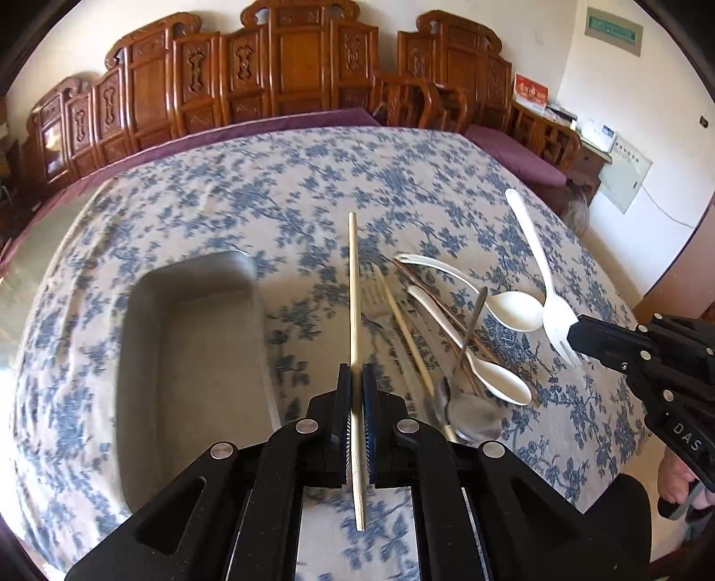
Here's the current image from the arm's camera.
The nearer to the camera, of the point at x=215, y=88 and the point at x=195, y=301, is the point at x=195, y=301.
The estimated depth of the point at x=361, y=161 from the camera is 445mm.
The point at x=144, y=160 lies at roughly 747mm from the camera.
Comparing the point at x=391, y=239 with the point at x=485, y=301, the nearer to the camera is the point at x=485, y=301.
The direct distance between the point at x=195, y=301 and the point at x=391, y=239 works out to 227mm.
